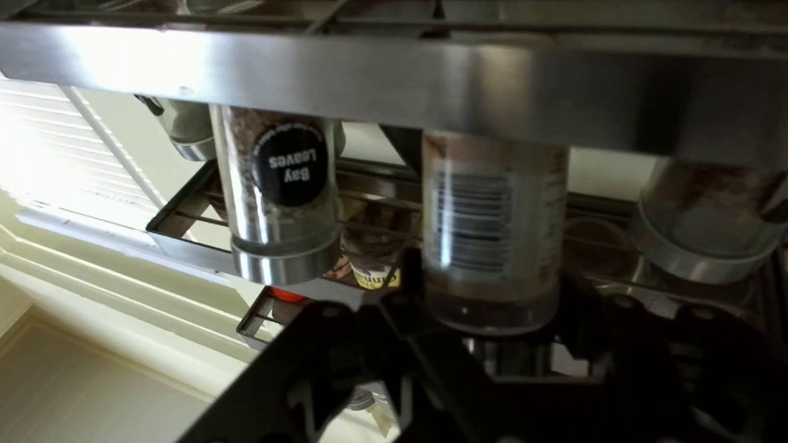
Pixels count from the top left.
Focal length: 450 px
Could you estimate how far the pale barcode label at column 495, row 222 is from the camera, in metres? About 0.118 m from the camera.
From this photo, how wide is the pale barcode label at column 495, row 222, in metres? Approximately 0.021 m.
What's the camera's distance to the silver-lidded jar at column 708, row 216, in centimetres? The camera is 14.2 cm from the silver-lidded jar at column 708, row 216.
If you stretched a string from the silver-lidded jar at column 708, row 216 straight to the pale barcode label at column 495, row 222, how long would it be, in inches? Estimated: 3.0 in.
